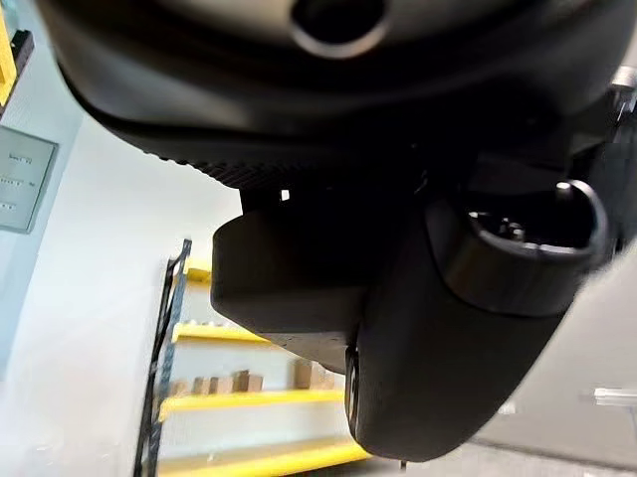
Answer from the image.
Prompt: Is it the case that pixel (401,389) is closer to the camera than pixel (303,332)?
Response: yes

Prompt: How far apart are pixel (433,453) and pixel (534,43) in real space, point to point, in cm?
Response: 9.9

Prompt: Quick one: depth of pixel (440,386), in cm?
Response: 6.7

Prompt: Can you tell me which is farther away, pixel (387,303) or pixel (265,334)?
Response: pixel (265,334)

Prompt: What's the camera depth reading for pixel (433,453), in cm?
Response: 8.7

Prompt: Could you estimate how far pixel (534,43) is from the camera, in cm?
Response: 4.5

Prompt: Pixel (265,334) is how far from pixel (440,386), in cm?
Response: 6.1

